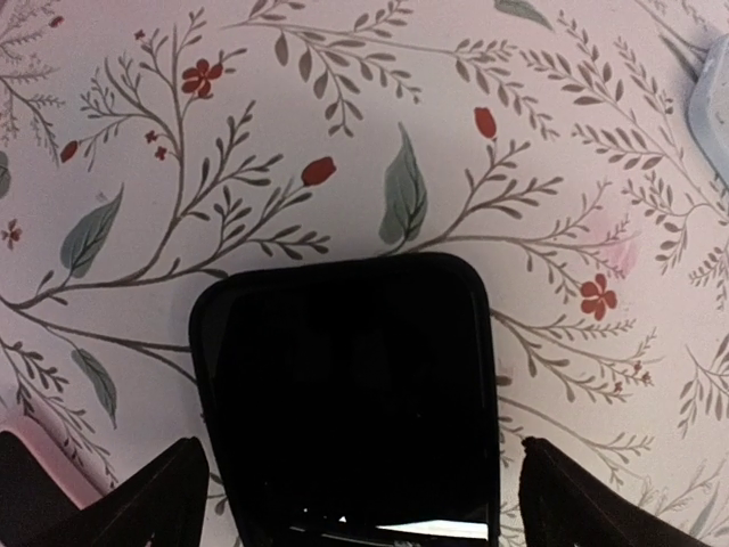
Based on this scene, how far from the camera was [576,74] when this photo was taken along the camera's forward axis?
105 millimetres

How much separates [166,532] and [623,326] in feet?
0.48

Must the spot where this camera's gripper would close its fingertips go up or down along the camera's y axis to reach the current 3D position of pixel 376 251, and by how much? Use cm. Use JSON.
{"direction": "up", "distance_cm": 5.6}

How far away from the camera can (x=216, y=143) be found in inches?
3.97

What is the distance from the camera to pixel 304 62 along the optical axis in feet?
0.33

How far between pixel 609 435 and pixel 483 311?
0.07m

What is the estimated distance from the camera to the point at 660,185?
4.18 inches

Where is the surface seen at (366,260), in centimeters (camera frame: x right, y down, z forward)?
(0.1, -0.2, 10.2)

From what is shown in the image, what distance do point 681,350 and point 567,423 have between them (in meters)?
0.06

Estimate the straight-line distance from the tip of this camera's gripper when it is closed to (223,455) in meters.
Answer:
0.04

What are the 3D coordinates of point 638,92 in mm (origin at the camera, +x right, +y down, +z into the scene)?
(100, -63, 106)

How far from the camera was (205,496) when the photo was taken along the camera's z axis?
9.2 cm

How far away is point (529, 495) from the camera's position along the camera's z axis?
3.37 inches

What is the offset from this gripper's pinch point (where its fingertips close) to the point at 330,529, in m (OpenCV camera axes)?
(-0.010, 0.028, 0.007)

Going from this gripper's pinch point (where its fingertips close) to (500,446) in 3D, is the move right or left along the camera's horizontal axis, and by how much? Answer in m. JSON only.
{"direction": "right", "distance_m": 0.042}

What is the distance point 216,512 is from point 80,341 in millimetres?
69

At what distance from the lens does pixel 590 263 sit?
0.345 feet

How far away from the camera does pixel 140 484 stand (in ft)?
0.21

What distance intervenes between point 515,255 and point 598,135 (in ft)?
0.17

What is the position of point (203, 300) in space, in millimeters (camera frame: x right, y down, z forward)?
(-43, 9, 99)

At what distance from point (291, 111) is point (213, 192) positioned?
31 mm

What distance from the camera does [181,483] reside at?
79mm
